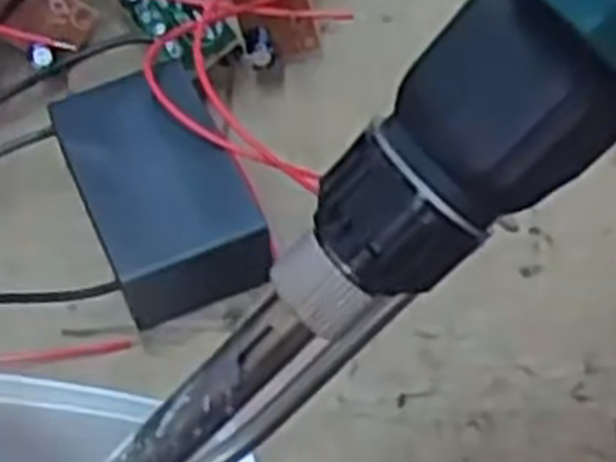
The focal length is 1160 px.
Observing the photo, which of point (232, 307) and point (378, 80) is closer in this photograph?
point (232, 307)

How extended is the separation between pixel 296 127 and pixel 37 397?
10.7 cm

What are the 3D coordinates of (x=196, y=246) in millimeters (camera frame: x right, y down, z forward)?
(-20, 3, 209)

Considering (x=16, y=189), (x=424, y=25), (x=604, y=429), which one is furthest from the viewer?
(x=424, y=25)

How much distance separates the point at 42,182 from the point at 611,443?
0.123 metres

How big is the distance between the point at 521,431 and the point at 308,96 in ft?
0.295

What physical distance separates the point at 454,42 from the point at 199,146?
0.093 m

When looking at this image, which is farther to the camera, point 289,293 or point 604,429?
point 604,429

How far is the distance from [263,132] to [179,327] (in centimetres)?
5.1

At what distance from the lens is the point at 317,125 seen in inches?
9.73

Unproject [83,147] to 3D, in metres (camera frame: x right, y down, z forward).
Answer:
(-0.044, -0.016, 0.224)

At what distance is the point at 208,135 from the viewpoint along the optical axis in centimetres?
22.0

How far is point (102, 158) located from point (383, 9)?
0.081 m

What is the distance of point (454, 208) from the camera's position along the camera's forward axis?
0.133m

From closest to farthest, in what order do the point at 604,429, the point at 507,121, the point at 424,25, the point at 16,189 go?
1. the point at 507,121
2. the point at 604,429
3. the point at 16,189
4. the point at 424,25

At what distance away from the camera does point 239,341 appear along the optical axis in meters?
0.147

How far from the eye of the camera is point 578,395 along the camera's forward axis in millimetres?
206

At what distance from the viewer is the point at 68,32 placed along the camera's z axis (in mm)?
255

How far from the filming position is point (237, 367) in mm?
147

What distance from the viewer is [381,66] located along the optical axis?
25.7 cm

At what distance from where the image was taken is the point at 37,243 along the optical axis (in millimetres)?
230

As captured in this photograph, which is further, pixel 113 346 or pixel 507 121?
pixel 113 346

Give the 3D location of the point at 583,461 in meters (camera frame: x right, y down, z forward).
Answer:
(0.047, 0.039, 0.198)
